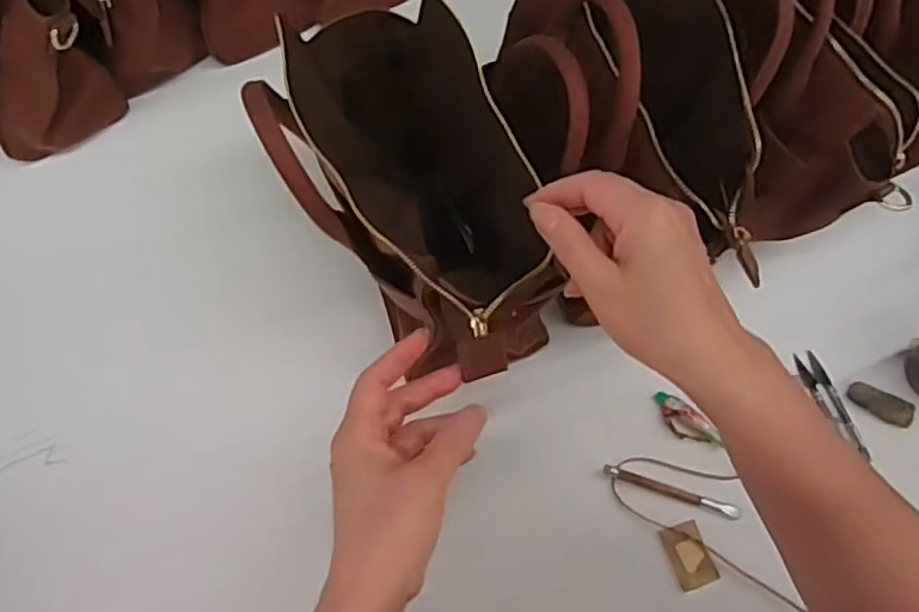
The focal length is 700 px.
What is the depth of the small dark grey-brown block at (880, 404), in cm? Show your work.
Edges: (846, 389), (914, 419)
Actual size: about 6.3 cm
Apparent size = sqrt((914 - 846)^2 + (419 - 389)^2) = 74 px
Distance = focal length * actual size / apparent size = 700 * 6.3 / 74 = 59.6 cm
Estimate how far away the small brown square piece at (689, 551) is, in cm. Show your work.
Edges: (674, 525), (703, 587)
Actual size: about 5.2 cm
Apparent size = sqrt((703 - 674)^2 + (587 - 525)^2) = 68 px
Distance = focal length * actual size / apparent size = 700 * 5.2 / 68 = 53.5 cm
